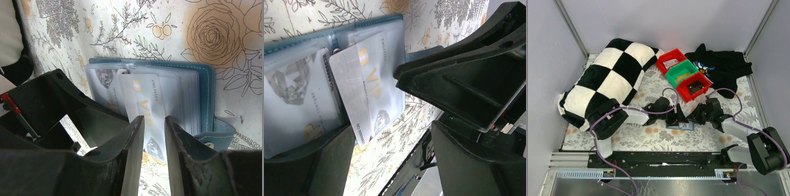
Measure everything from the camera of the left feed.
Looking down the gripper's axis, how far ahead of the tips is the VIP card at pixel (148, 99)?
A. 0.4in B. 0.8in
B. 0.8in
